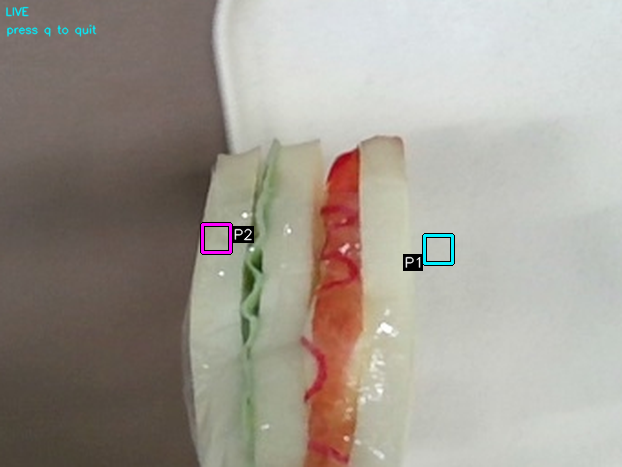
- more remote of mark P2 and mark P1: Mark P1
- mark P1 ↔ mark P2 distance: 13.2 cm
